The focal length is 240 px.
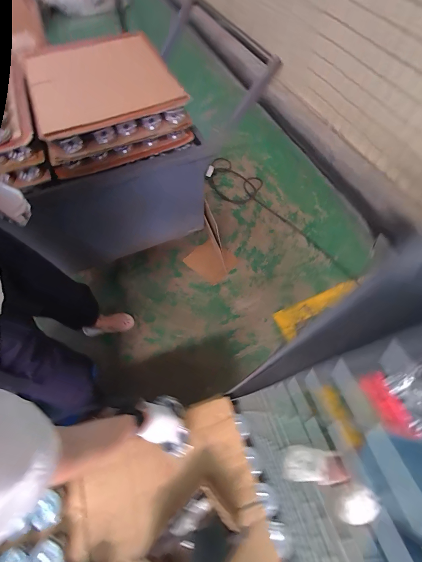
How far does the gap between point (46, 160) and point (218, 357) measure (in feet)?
3.414

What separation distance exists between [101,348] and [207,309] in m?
0.547

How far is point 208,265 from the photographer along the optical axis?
1.404 m

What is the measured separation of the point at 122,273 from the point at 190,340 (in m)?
0.521

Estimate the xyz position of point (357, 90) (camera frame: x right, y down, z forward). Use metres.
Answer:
(1.027, -1.342, 1.684)

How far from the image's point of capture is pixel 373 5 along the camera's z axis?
4.654 feet

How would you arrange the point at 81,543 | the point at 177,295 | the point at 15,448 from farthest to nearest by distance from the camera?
the point at 177,295 > the point at 81,543 > the point at 15,448

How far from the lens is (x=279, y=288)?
4.508 ft

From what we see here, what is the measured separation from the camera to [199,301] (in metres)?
1.325

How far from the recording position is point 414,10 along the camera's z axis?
1.242m

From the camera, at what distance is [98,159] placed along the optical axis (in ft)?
2.748

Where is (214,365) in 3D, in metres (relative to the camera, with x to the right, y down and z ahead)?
(0.016, 0.415, 1.178)

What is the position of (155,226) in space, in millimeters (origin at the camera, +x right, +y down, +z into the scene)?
(-255, -254, 1108)

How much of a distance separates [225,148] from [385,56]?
1105 millimetres

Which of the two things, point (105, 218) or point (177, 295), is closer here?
point (105, 218)

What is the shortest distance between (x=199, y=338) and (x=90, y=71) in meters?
1.202

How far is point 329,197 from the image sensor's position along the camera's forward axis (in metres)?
1.649

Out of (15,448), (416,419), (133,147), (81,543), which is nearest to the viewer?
(15,448)

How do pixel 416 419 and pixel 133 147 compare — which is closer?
pixel 133 147

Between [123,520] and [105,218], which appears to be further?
[105,218]

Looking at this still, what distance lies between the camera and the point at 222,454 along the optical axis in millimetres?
712

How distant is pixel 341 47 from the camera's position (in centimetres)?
164.3

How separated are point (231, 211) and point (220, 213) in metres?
0.077
